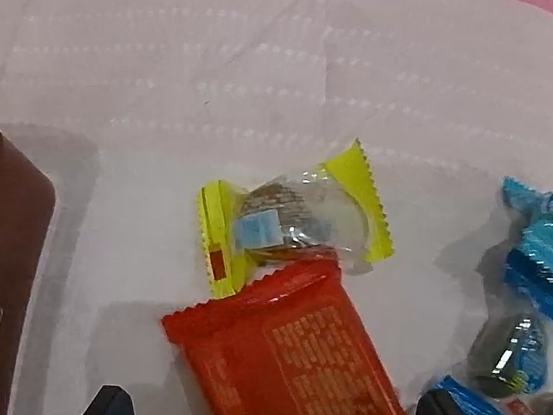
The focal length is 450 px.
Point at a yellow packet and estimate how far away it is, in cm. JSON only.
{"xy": [321, 211], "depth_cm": 14.1}
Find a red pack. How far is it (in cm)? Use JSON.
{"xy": [301, 397], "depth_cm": 13.1}
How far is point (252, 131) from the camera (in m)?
0.163
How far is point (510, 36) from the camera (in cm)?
17.9
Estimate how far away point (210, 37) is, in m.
0.173
